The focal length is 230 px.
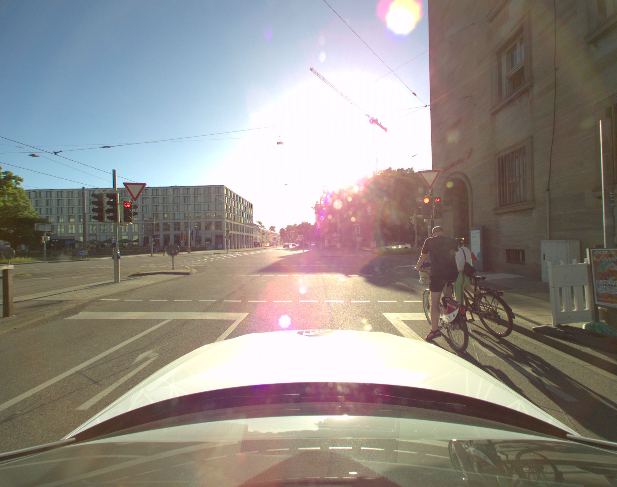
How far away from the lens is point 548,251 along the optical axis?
7047mm

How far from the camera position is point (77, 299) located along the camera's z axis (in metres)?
6.57

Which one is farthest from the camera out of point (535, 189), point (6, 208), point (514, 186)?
point (6, 208)

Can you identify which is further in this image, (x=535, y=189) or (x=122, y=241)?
(x=122, y=241)

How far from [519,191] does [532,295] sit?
4.63 metres

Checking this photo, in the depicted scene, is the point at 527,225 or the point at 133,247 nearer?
the point at 527,225

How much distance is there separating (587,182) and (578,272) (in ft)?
15.1

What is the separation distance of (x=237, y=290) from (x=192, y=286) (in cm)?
224

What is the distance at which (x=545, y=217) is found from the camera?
7452 millimetres

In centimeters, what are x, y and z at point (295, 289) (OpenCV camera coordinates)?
(-61, 160, 792)

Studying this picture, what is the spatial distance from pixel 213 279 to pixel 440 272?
9287mm

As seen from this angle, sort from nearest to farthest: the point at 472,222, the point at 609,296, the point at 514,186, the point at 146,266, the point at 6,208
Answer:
the point at 609,296 < the point at 514,186 < the point at 472,222 < the point at 146,266 < the point at 6,208

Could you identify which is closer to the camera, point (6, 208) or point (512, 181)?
point (512, 181)

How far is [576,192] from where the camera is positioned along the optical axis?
6550 millimetres

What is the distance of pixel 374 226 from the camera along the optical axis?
150ft

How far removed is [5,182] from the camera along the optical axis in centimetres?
4037

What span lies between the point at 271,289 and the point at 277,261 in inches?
455

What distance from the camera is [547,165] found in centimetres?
735

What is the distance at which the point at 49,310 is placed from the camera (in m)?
5.27

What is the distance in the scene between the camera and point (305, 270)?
13234 millimetres

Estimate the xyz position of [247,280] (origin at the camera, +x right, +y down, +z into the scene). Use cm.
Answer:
(-272, 160, 964)

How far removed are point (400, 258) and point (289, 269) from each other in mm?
10923

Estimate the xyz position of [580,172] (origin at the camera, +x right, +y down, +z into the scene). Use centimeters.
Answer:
(745, -193, 644)
